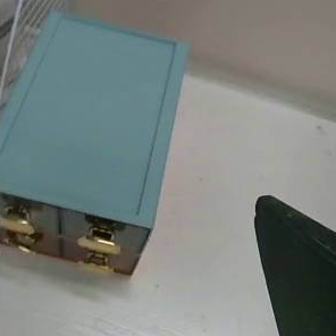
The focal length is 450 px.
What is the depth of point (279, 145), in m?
0.631
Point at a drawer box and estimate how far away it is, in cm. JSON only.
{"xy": [89, 107], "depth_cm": 44.1}
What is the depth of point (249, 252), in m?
0.540
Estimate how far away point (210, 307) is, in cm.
49.9
